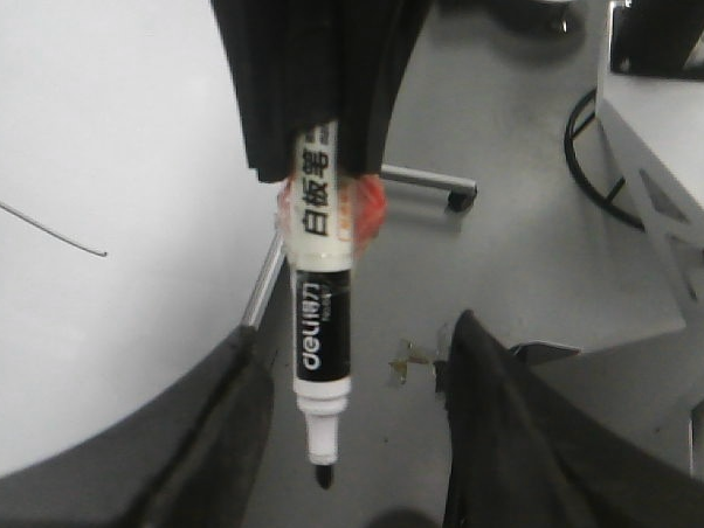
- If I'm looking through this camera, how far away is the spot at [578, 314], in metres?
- It's roughly 1.166 m from the lens.
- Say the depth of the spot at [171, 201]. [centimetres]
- Looks like 40.3 cm.
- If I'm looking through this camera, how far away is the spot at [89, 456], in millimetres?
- About 73 mm.
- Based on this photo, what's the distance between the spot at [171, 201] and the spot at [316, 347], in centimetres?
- Around 29.2 cm.
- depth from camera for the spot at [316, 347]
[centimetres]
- Around 14.3 cm.
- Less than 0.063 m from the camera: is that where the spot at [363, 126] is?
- No.
